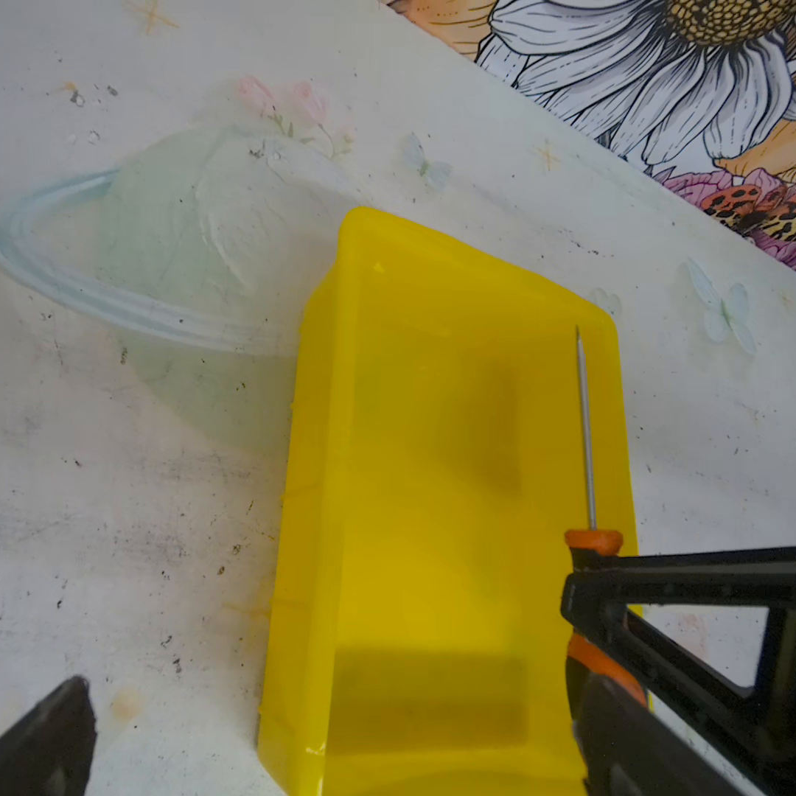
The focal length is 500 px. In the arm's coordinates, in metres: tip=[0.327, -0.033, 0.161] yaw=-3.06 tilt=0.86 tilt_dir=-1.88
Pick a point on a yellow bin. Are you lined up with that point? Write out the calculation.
Yellow bin: at (419, 750)
Spot straight below the gripper: (199, 649)
Offset right in the picture: about 0.111 m
Offset up in the picture: about -0.048 m
Picture right, in the arm's axes = (cos(yaw), sin(yaw)) = (cos(-3.06), sin(-3.06)) = (-0.997, -0.082)
Picture up, in the arm's axes = (-sin(yaw), cos(yaw)) = (0.082, -0.997)
Move = offset right * picture right + offset up * picture up = 0.111 * (-0.997, -0.082) + (-0.048) * (0.082, -0.997) = (-0.115, 0.039) m
Target = tip + move = (0.327, -0.033) + (-0.115, 0.039) = (0.212, 0.006) m
Length of the move = sqrt((-0.115)^2 + 0.039^2) = 0.121 m
Lined up (within 0.02 m)? 0.121 >= 0.02, so no
